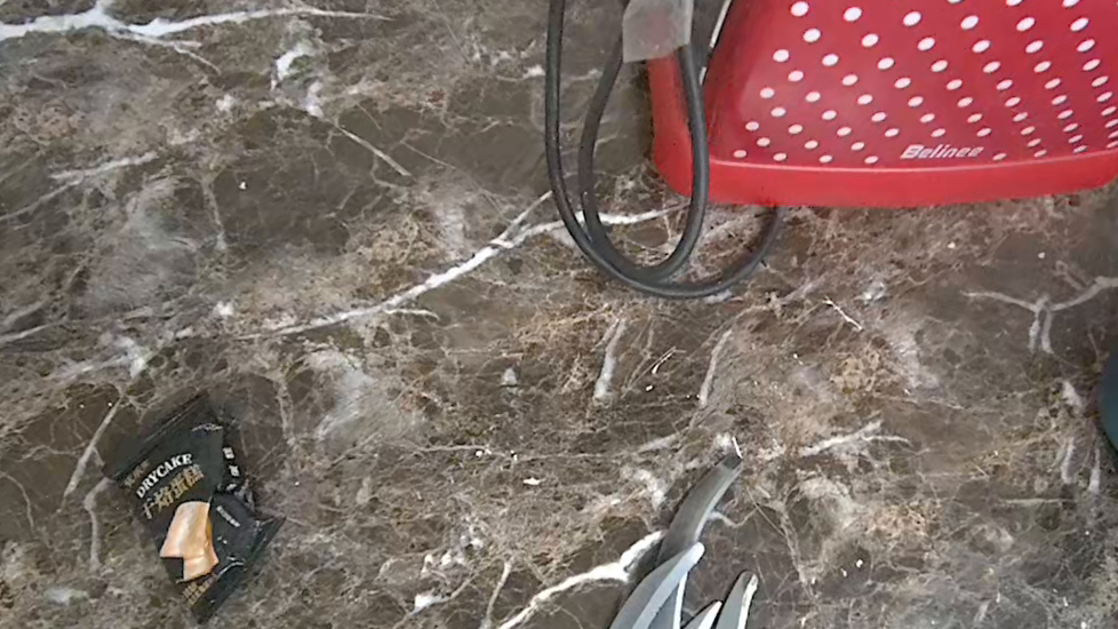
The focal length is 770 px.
how long is the small black snack packet located at (184, 480)
(A) 13.0 centimeters
(B) 21.8 centimeters
(C) 7.8 centimeters
(C)
